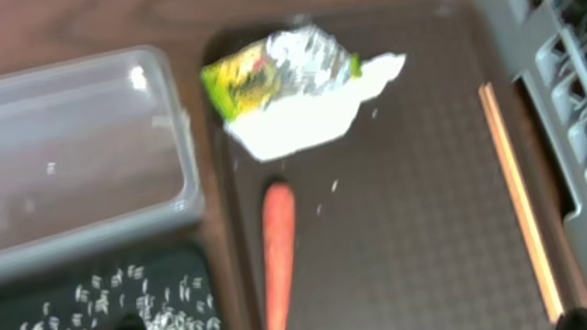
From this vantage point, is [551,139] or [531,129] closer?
[551,139]

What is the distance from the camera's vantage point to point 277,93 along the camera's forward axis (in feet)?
1.448

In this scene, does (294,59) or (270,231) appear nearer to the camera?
(270,231)

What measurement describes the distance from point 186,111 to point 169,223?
0.118 meters

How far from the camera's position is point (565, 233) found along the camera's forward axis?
16.28 inches

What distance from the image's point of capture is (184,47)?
0.480m

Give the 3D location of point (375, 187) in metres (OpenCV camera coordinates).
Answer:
(0.079, 0.022, 0.432)

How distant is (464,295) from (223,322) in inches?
8.52

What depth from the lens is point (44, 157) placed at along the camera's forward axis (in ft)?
1.462

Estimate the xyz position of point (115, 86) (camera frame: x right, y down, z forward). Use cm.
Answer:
(-14.4, -6.5, 39.8)

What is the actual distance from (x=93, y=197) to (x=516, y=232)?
0.396m

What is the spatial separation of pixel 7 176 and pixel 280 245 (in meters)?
0.254

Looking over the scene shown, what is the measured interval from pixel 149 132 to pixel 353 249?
0.221 m

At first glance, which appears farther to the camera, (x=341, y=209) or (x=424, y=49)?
(x=424, y=49)

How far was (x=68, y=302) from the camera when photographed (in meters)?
0.411

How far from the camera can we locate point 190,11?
0.491m

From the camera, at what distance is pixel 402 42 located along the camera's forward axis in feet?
1.555

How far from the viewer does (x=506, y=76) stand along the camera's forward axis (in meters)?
0.456

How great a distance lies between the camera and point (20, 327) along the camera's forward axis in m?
0.406

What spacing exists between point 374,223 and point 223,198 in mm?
141

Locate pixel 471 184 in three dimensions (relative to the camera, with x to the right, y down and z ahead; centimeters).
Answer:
(17.5, 1.9, 43.0)
